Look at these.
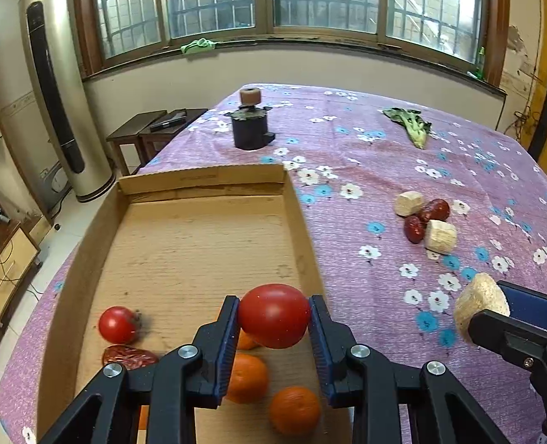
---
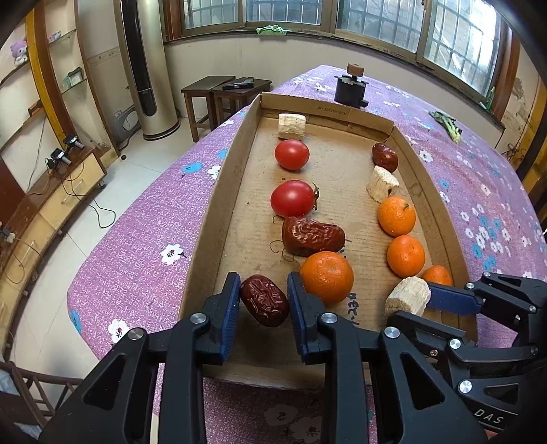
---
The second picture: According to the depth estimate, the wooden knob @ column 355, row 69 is 29 centimeters from the camera.
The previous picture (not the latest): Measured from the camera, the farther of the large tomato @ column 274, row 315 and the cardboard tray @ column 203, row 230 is the cardboard tray.
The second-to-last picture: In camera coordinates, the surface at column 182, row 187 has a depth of 29 centimeters.
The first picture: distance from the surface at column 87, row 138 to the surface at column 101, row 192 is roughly 43 centimeters
